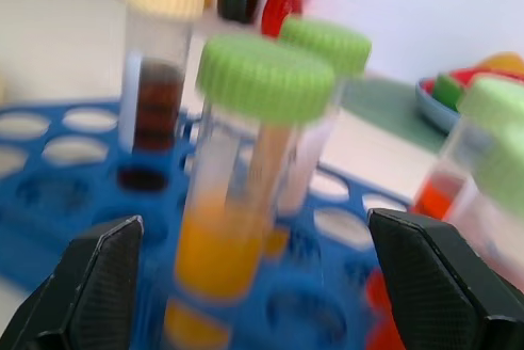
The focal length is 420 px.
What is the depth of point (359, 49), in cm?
14.5
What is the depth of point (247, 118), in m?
0.097
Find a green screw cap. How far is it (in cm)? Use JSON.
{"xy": [264, 80], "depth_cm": 9.1}
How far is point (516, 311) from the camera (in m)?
0.062
